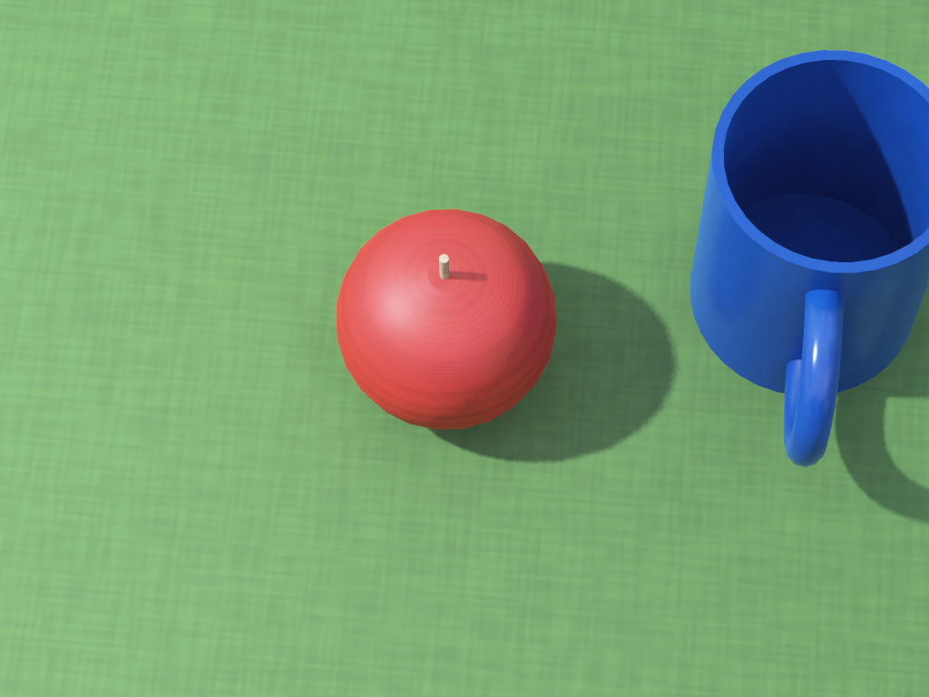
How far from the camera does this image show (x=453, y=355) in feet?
2.214

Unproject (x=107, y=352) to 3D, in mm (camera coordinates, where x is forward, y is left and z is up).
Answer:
(730, 102, -1)

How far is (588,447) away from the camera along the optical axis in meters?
0.717

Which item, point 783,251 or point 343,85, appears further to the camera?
point 343,85

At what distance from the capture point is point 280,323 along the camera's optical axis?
73.4 cm

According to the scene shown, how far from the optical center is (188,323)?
73.4 cm

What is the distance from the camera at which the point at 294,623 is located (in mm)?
697

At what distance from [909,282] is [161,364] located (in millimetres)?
212

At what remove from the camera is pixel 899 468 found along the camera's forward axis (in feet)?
2.342

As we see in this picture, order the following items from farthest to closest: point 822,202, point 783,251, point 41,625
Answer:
point 822,202
point 41,625
point 783,251

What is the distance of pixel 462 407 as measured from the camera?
68.5cm

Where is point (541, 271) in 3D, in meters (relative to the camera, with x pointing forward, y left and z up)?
(0.694, -0.021, 0.021)

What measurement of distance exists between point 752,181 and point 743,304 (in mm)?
55

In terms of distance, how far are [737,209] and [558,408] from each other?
0.310ft

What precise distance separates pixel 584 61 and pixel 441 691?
0.654 feet

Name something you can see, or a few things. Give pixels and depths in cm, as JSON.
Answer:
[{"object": "mug", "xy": [823, 198], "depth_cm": 74.4}]

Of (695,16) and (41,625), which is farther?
(695,16)

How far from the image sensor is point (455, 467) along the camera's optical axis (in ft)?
2.346
